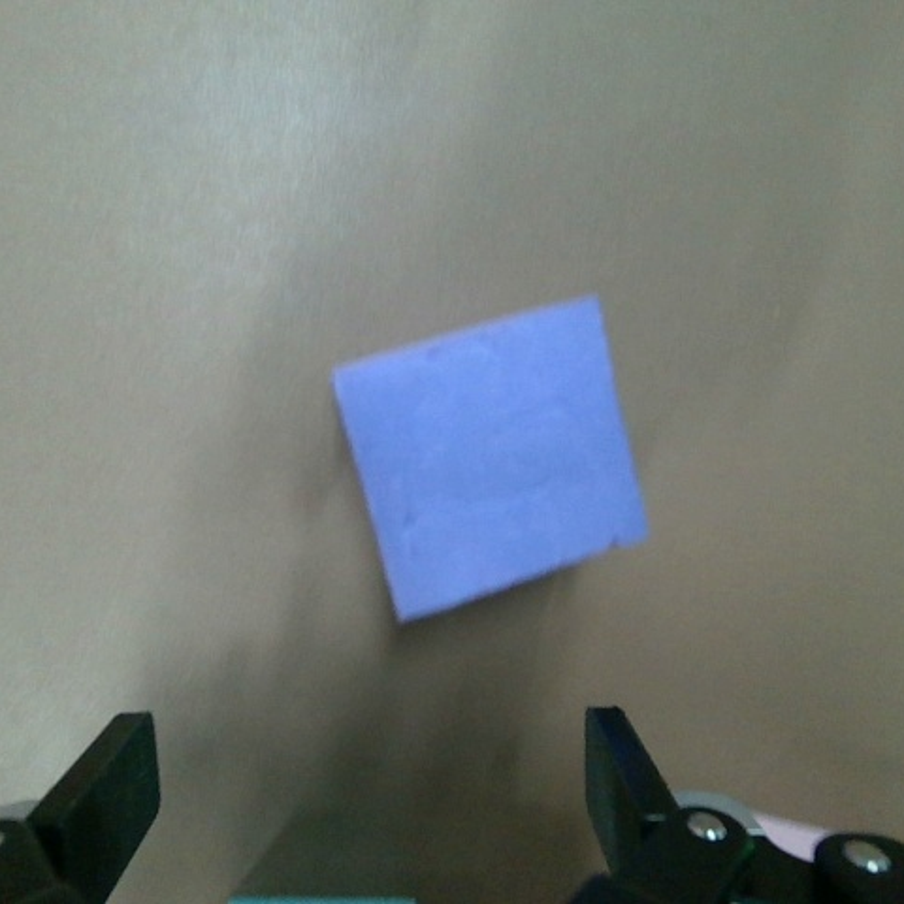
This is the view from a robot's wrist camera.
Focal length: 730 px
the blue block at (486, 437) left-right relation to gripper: right
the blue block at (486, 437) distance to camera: 6.5 inches
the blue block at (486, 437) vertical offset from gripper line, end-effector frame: up by 2.5 inches
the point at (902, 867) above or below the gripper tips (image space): below
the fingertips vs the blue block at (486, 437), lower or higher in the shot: lower
